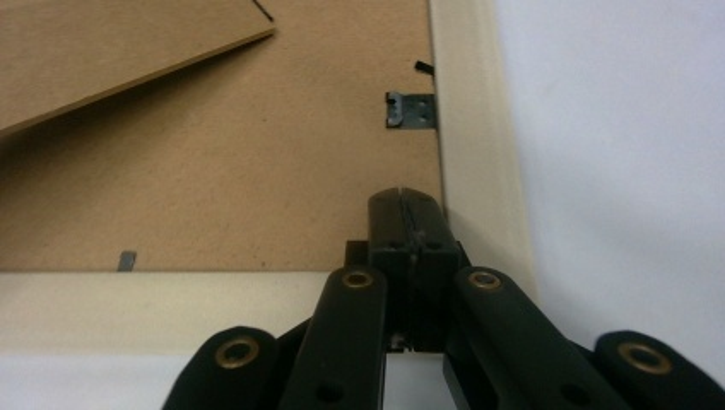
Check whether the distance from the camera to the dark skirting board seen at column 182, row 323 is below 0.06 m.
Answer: dark skirting board not visible
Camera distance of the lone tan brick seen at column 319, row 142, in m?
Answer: not in frame
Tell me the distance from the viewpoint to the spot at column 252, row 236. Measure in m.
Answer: 0.121
